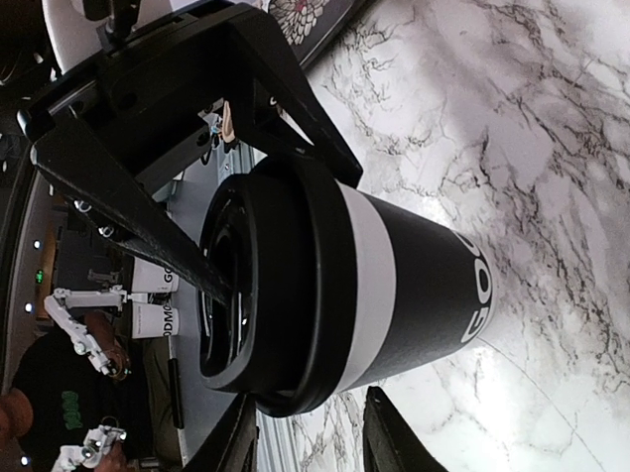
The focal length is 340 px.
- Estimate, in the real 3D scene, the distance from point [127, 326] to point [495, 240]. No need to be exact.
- approx. 27 in
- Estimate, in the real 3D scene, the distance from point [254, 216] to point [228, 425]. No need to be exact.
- approx. 2 in
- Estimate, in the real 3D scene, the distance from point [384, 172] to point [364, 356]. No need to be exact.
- approx. 6 in
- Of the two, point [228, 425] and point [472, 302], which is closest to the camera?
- point [228, 425]
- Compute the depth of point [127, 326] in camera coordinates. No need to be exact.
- approx. 24 in
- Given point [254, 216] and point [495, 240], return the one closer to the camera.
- point [254, 216]
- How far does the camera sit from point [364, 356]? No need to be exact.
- approx. 4 in
